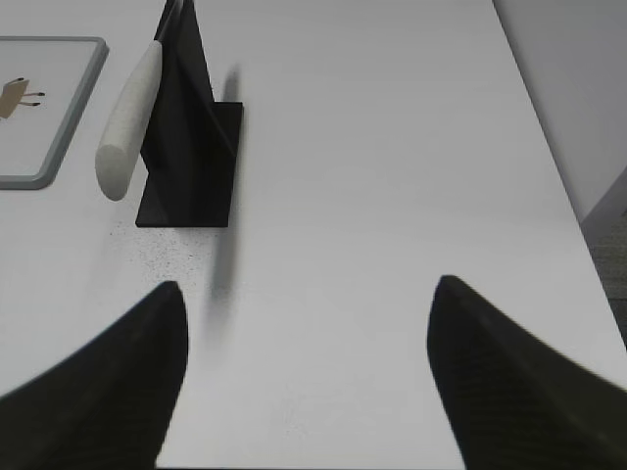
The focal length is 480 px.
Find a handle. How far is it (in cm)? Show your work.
Location: (124, 131)
Opposite edges: (112, 113), (147, 125)
Size in pixels = √((147 - 112)² + (125 - 113)²) = 37 px
Actual size ≈ 2.2 cm
Depth = focal length · actual size / size in pixels = 480 · 2.2 / 37 = 28.5 cm
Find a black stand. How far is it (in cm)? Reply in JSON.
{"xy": [190, 146], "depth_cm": 40.8}
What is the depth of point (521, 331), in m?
0.092
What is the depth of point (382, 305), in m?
0.376
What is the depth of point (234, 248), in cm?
40.6
